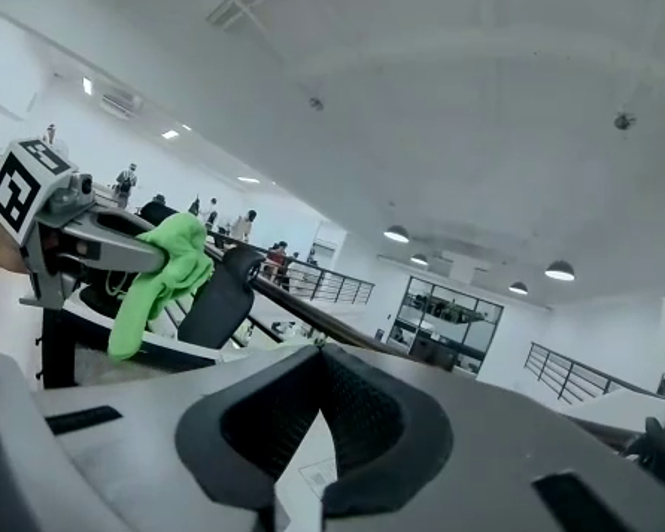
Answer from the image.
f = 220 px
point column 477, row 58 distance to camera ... 1.547 metres
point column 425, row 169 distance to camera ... 3.870 metres
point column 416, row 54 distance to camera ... 1.790 metres
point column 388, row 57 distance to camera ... 1.955 metres
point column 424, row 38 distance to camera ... 1.560 metres
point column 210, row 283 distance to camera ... 1.130 metres
